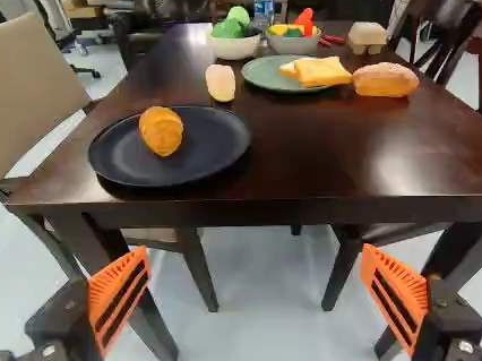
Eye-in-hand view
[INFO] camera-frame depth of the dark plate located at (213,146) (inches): 17.0
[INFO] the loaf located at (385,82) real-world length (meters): 0.131
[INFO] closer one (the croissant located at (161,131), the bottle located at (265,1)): croissant
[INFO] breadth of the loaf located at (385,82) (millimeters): 69
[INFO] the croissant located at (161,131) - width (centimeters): 6.6
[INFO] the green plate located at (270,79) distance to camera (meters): 0.655
